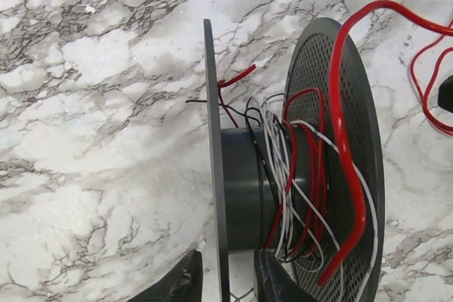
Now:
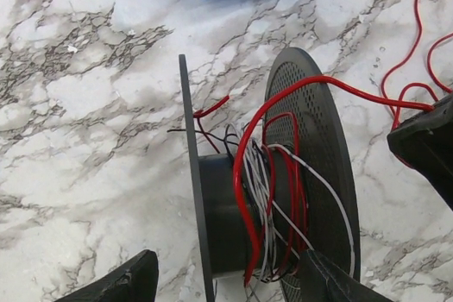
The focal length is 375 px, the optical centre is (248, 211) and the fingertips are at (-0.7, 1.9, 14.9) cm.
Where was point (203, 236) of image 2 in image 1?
[221, 213]
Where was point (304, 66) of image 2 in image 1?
[335, 37]
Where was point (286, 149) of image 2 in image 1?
[310, 126]
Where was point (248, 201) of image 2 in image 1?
[267, 179]
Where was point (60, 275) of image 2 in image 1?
[71, 243]
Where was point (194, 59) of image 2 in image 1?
[217, 27]
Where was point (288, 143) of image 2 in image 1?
[312, 121]
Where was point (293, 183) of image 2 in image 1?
[315, 162]
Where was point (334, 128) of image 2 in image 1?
[365, 105]
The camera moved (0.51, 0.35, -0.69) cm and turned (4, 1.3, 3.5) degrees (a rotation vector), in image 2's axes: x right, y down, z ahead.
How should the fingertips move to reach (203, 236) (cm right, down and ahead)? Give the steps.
In image 1: (221, 213)
Lens distortion: small
Corrected for the turn = (221, 213) rotated by (-4, -1.3, -3.5) degrees = (213, 241)
Disparity in x = 213 - 203 = 10 px
Pixels from centre = 213 - 248 = -35 px
Depth = (focal length * move right - pixels from centre * move ahead) / disparity = (375 * 0.51 - (-35) * (-0.69)) / 10 = (191.25 - 24.15) / 10 = 167.1 / 10 = 16.7 cm
Right of the camera = (x - centre x) * depth / focal length = (203 - 248) * 16.7 / 375 = -2.0 cm
Down from the camera = (y - centre y) * depth / focal length = (236 - 211) * 16.7 / 375 = 1.1 cm
Offset = (right, down, depth) - fingertips = (-2.0, 1.1, 16.7) - (-0.7, 1.9, 14.9) = (-1.3, -0.8, 1.8) cm
Between the fingers? no
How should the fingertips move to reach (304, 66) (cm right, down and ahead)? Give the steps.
In image 1: (335, 37)
Lens distortion: too large to triangulate
Depth by eye ≈ 19.1 cm
Right of the camera = (x - centre x) * depth / focal length = (304 - 248) * 19.1 / 375 = 2.9 cm
Down from the camera = (y - centre y) * depth / focal length = (66 - 211) * 19.1 / 375 = -7.4 cm
Offset = (right, down, depth) - fingertips = (2.9, -7.4, 19.1) - (-0.7, 1.9, 14.9) = (3.6, -9.3, 4.2) cm
Between the fingers? no
